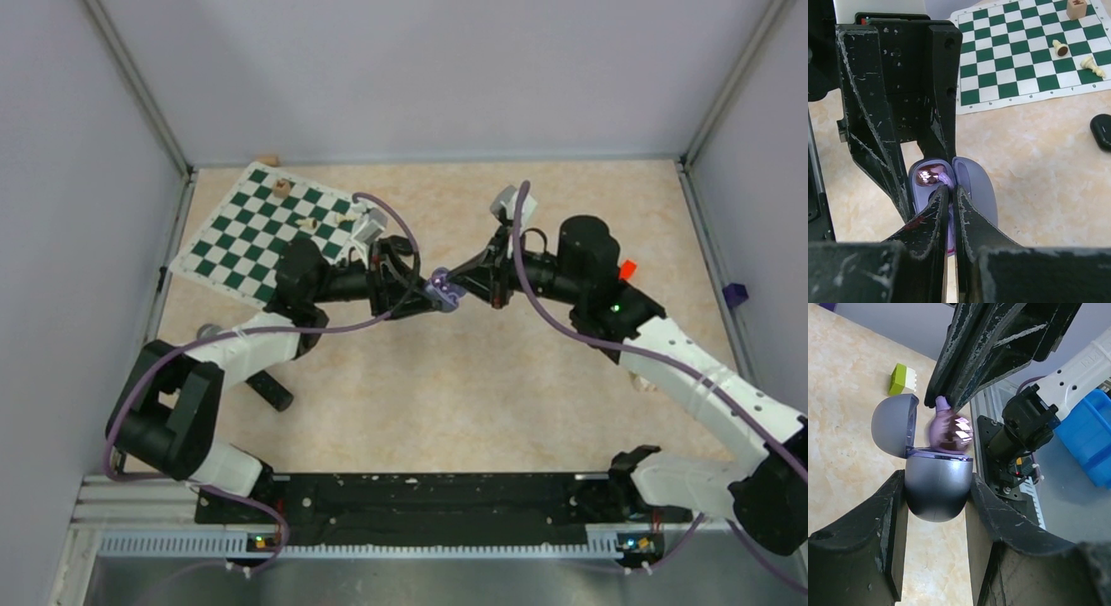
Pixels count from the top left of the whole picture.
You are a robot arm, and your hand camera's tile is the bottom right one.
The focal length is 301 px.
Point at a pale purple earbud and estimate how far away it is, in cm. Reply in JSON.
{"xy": [950, 430], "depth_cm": 11.6}
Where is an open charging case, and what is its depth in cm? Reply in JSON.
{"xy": [939, 483], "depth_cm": 11.0}
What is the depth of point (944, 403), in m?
0.125
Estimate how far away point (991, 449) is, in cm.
56.0
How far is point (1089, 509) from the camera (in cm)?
62.2
